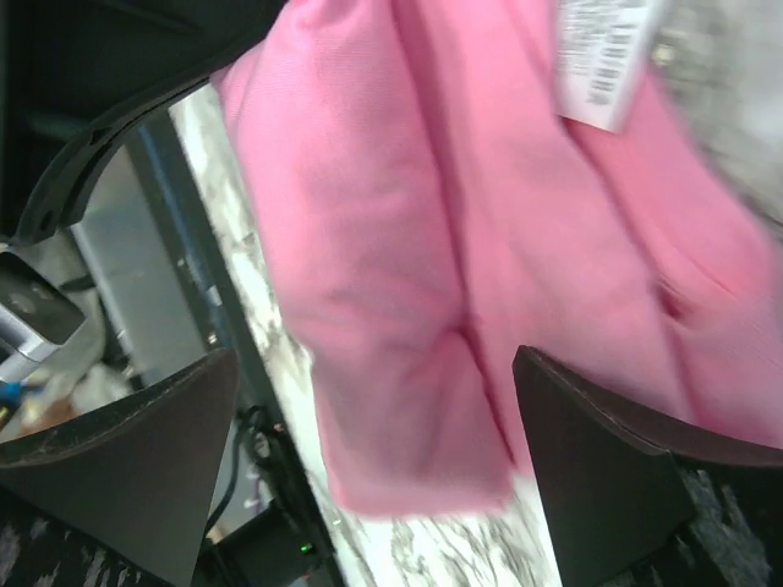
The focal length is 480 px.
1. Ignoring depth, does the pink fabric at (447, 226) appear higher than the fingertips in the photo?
yes
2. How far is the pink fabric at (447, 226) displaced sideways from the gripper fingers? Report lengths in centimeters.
right 2.4
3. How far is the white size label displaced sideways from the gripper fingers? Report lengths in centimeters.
right 5.7
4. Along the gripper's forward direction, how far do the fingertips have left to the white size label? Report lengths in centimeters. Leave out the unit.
3.9
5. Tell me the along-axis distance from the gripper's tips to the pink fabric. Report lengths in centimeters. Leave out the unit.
4.2
